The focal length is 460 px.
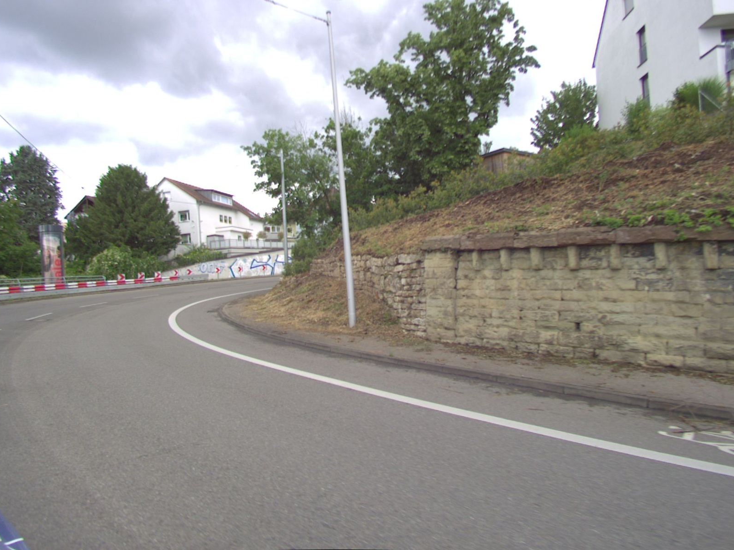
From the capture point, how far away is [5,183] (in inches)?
2310

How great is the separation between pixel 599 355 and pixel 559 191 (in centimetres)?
467

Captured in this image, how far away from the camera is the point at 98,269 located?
40.8 metres

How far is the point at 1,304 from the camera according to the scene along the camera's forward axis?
2351 cm

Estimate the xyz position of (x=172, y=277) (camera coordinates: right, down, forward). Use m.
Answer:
(-18.10, 0.21, 41.63)

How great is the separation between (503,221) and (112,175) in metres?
47.5

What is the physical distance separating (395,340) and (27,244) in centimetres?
5520

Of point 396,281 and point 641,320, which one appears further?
point 396,281

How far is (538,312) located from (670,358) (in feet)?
6.83

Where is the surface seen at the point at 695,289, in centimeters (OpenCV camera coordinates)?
(486, 22, 710)

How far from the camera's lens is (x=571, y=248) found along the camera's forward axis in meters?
8.24

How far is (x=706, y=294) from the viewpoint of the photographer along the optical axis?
7.04 m

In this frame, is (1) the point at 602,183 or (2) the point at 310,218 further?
(2) the point at 310,218

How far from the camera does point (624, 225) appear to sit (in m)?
7.57

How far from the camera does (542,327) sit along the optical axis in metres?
8.50

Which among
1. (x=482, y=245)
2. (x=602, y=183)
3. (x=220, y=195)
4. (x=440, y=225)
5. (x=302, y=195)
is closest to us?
(x=482, y=245)

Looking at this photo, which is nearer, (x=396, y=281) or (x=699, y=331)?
(x=699, y=331)

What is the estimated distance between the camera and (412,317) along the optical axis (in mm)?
10944

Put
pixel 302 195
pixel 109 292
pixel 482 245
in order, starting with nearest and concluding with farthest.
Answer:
pixel 482 245
pixel 302 195
pixel 109 292

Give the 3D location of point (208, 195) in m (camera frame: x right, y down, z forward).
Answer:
(-20.23, -9.95, 57.23)

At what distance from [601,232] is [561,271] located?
0.95m

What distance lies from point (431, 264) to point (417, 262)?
821 mm

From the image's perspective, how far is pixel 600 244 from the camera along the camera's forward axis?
795 cm
